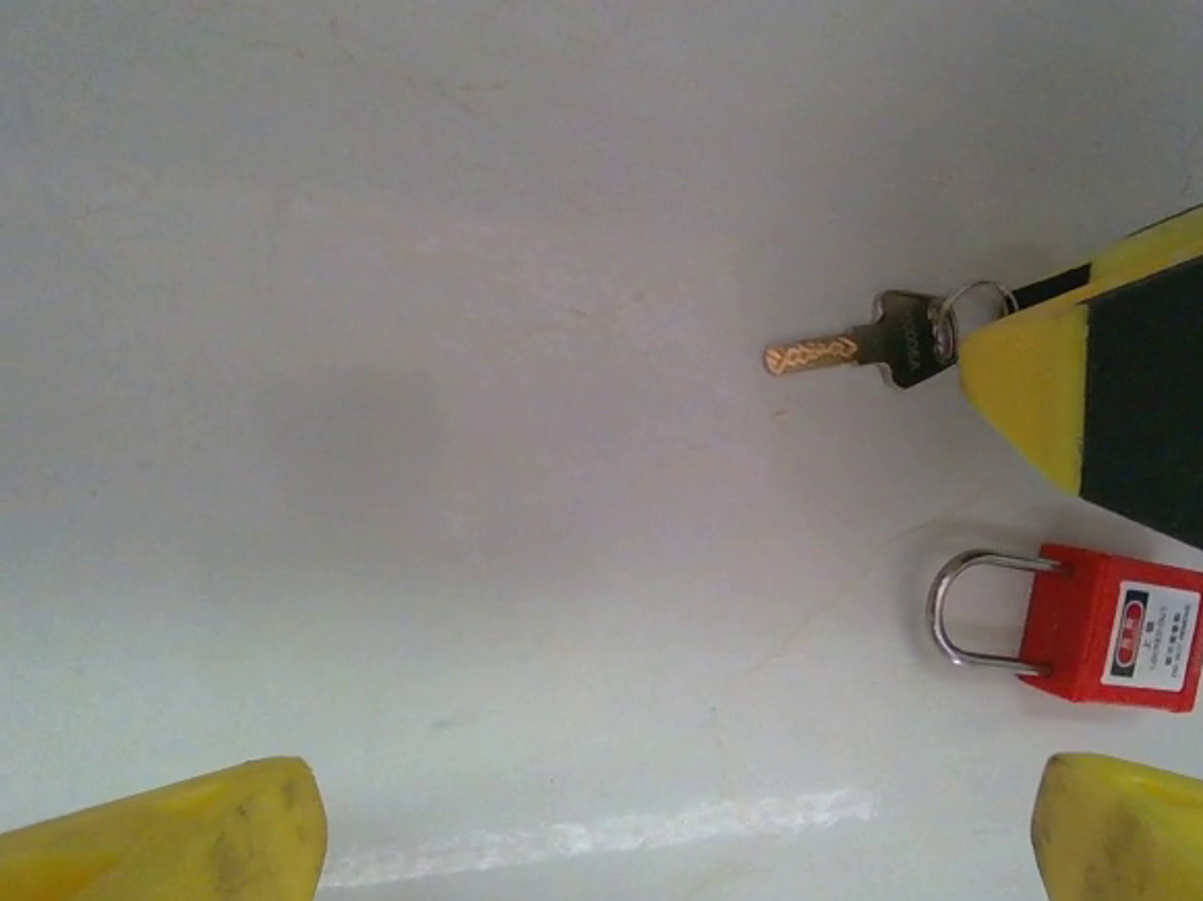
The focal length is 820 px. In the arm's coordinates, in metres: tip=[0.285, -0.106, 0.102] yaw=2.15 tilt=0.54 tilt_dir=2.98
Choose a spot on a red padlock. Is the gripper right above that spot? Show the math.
Red padlock: pixel (1108, 628)
Going straight down, the gripper lands at: (526, 640)
Gap right in the image ≈ 0.143 m
Gap up in the image ≈ -0.008 m
Image right, in the arm's axes = (cos(yaw), sin(yaw)) = (cos(2.15), sin(2.15)) = (-0.547, 0.837)
Image up, in the arm's axes = (-sin(yaw), cos(yaw)) = (-0.837, -0.547)
Move = gap right * image right + gap up * image up = 0.143 * (-0.547, 0.837) + (-0.008) * (-0.837, -0.547) = (-0.072, 0.124) m
New position = tip + move = (0.285, -0.106) + (-0.072, 0.124) = (0.213, 0.018) m
Length of the move = sqrt((-0.072)^2 + 0.124^2) = 0.143 m
Lined up (within 0.02 m)? 0.143 >= 0.02, so no
